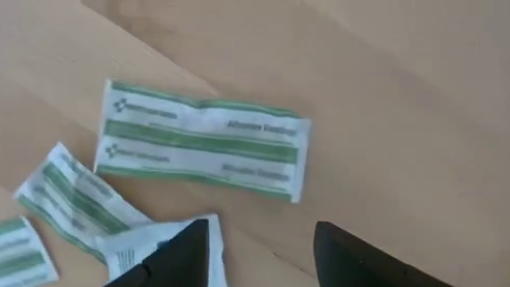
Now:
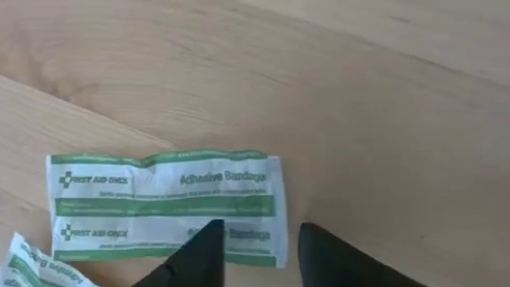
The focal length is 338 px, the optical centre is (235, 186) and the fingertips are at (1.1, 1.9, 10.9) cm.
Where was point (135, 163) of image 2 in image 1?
[189, 103]
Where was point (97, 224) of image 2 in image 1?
[142, 148]
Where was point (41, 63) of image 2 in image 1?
[123, 1]
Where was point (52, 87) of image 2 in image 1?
[127, 24]
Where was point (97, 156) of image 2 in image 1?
[155, 91]
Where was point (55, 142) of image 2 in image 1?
[116, 70]
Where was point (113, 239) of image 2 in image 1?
[155, 163]
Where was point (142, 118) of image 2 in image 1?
[200, 67]
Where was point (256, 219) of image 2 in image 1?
[280, 164]
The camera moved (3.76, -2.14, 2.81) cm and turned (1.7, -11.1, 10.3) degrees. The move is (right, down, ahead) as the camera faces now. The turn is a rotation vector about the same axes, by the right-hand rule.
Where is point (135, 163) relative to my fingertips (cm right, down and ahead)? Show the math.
Same point in image 1: (189, 103)
Lens distortion: small
Corrected for the turn = (189, 103) rotated by (-1.7, 11.1, -10.3) degrees = (242, 118)
Shift in x = 242 - 135 = 107 px
Pixels from centre = 242 - 235 = 7 px
Depth = (focal length * move right - pixels from centre * move ahead) / shift = (338 * 3.76 - 7 * 2.81) / 107 = (1270.88 - 19.67) / 107 = 1251.21 / 107 = 11.7 cm
Right of the camera = (x - centre x) * depth / focal length = (135 - 235) * 11.7 / 338 = -3.5 cm
Down from the camera = (y - centre y) * depth / focal length = (163 - 186) * 11.7 / 338 = -0.8 cm
From the fingertips = (right, down, depth) - fingertips = (-3.5, -0.8, 11.7) - (1.1, 1.9, 10.9) = (-4.6, -2.7, 0.8) cm
Would the fingertips close on that exact spot? no
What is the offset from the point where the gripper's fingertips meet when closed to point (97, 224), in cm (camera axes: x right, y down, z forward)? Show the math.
Same point in image 1: (142, 148)
Lens distortion: small
Corrected for the turn = (142, 148) rotated by (-1.7, 11.1, -10.3) degrees = (205, 170)
Shift in x = 205 - 97 = 108 px
Pixels from centre = 205 - 235 = -30 px
Depth = (focal length * move right - pixels from centre * move ahead) / shift = (338 * 3.76 - (-30) * 2.81) / 108 = (1270.88 - (-84.3)) / 108 = 1355.18 / 108 = 12.5 cm
Right of the camera = (x - centre x) * depth / focal length = (97 - 235) * 12.5 / 338 = -5.1 cm
Down from the camera = (y - centre y) * depth / focal length = (224 - 186) * 12.5 / 338 = 1.4 cm
From the fingertips = (right, down, depth) - fingertips = (-5.1, 1.4, 12.5) - (1.1, 1.9, 10.9) = (-6.2, -0.5, 1.6) cm
Would the fingertips close on that exact spot? no
